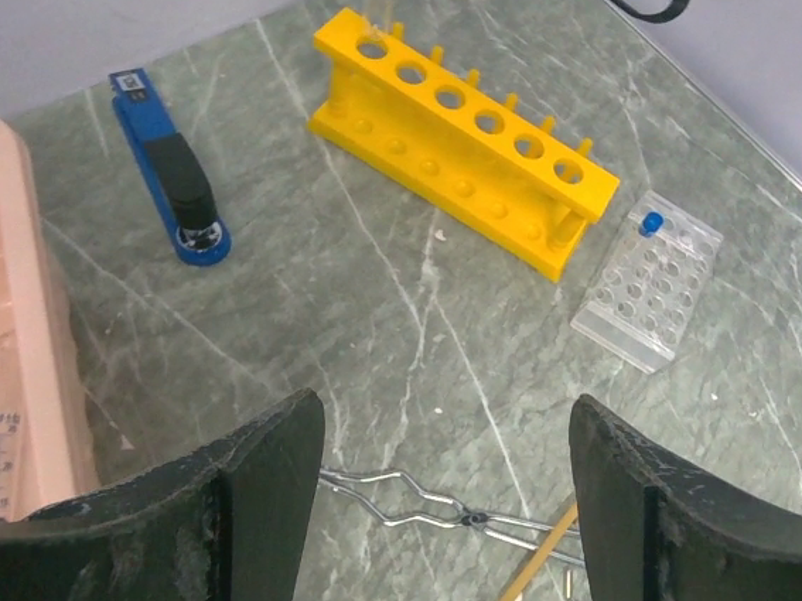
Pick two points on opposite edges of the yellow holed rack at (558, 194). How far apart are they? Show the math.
Real span ~ 22.0 cm
Edge pixels: (333, 62), (591, 223)
Span in the image = sqrt((591 - 333)**2 + (223 - 62)**2) = 304 px
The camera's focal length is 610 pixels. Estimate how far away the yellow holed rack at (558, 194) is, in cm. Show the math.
Distance = focal length * real span / span in the image = 610 * 22.0 / 304 = 44.1 cm
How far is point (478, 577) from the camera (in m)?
0.387
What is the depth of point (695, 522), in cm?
7.3
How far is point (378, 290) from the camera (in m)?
0.448
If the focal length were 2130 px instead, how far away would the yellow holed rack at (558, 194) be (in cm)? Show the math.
Distance = focal length * real span / span in the image = 2130 * 22.0 / 304 = 154.1 cm
